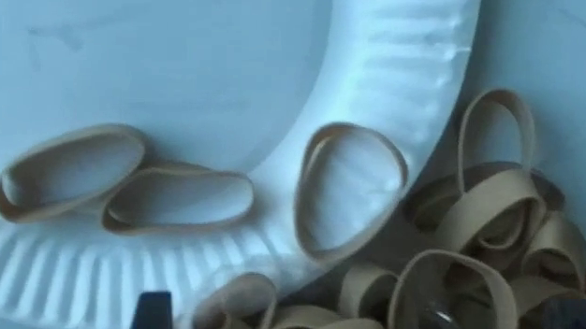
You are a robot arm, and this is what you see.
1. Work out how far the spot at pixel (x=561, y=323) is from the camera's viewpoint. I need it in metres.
Its depth is about 0.158m.
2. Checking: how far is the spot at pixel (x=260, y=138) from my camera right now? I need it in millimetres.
243mm from the camera.
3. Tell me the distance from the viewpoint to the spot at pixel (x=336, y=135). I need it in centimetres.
About 24.0cm from the camera.
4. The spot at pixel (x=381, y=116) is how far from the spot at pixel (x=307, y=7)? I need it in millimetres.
Around 44mm.
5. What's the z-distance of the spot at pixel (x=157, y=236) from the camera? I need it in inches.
Estimated at 9.7in.
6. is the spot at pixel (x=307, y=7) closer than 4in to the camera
No.
